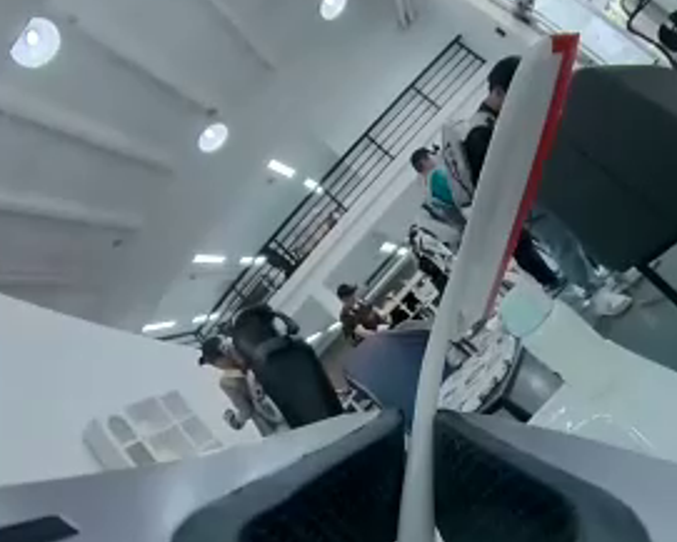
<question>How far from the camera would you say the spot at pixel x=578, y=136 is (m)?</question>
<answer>0.61 meters</answer>
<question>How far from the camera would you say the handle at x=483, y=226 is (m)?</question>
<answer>0.11 meters</answer>
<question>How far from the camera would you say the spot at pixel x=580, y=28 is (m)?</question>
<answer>3.30 meters</answer>
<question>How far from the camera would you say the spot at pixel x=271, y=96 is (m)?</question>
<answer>5.83 meters</answer>
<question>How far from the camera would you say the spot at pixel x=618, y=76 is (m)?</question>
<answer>0.50 meters</answer>
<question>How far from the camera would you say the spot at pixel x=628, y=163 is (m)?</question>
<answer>0.58 meters</answer>
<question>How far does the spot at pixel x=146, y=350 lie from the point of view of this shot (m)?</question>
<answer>3.84 meters</answer>
